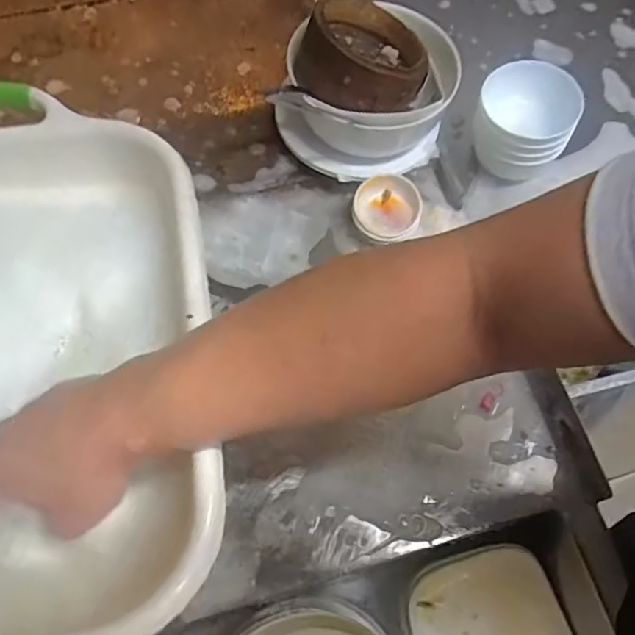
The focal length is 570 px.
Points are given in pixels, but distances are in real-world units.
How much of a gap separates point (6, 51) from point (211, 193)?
355mm

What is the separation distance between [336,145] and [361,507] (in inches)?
15.61

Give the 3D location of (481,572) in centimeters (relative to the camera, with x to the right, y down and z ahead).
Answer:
(17.1, 26.6, 57.4)

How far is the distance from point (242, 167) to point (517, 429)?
1.383 feet

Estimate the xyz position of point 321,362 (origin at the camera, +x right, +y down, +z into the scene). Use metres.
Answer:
(0.003, 0.026, 0.320)

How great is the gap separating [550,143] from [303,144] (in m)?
0.27

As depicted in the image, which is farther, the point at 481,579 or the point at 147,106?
the point at 147,106

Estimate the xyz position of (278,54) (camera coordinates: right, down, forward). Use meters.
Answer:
(-0.049, -0.345, 0.779)

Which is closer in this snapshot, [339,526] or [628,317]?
[628,317]

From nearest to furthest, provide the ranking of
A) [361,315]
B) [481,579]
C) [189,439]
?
[361,315] → [189,439] → [481,579]

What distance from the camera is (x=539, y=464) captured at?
0.53m

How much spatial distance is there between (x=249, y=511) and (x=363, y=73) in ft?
1.42

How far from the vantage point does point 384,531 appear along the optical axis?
517mm

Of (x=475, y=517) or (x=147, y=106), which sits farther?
(x=147, y=106)

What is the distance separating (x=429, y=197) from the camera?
68.5cm

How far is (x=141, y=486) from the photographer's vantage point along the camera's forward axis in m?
0.43

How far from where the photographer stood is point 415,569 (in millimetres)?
586

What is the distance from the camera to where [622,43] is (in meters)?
0.76

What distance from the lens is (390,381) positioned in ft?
1.06

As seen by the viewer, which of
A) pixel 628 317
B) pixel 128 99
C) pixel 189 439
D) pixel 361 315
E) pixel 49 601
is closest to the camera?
pixel 628 317

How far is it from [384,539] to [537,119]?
1.547 feet

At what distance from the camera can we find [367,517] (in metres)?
0.52

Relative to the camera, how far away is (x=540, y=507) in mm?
518
